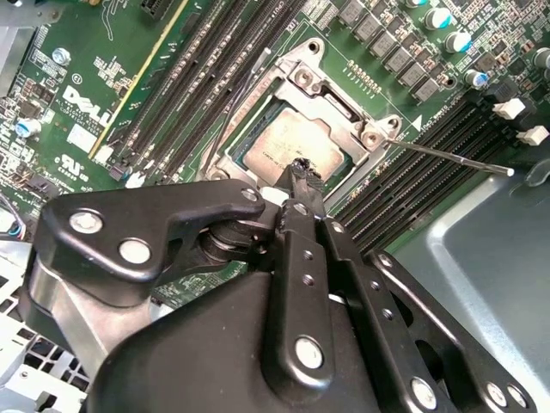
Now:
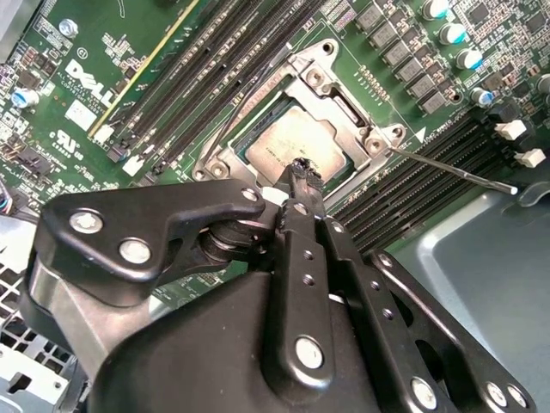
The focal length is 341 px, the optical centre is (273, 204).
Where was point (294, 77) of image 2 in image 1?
[283, 80]
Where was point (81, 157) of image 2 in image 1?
[86, 179]
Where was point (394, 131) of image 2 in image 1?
[390, 122]
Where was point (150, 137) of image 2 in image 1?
[150, 152]
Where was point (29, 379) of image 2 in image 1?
[55, 398]
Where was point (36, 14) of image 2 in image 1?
[30, 46]
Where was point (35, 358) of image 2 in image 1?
[61, 377]
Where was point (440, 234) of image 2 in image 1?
[449, 222]
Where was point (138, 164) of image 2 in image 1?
[140, 180]
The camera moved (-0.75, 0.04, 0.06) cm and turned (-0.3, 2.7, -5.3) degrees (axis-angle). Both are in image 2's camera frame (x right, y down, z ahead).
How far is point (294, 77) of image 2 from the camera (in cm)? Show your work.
Match in image 1: (283, 80)
Lens distortion: small
Without the rotation = (283, 80) rotated by (0.3, -2.7, 5.3) degrees = (278, 79)
Parallax in x = 278 - 294 = -16 px
Pixels from centre = 278 - 273 = 5 px
Depth = (focal length * move right - pixels from centre * move ahead) / parallax = (341 * (-0.75) - 5 * 0.06) / (-16) = (-255.75 - 0.3) / (-16) = -256.05 / (-16) = 16.0 cm
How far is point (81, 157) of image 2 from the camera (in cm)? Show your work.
Match in image 1: (86, 179)
Lens distortion: small
Without the rotation = (86, 179) rotated by (0.3, -2.7, 5.3) degrees = (68, 158)
Parallax in x = 68 - 81 = -13 px
Pixels from centre = 68 - 273 = -205 px
Depth = (focal length * move right - pixels from centre * move ahead) / parallax = (341 * (-0.75) - (-205) * 0.06) / (-13) = (-255.75 - (-12.3)) / (-13) = -243.45 / (-13) = 18.7 cm
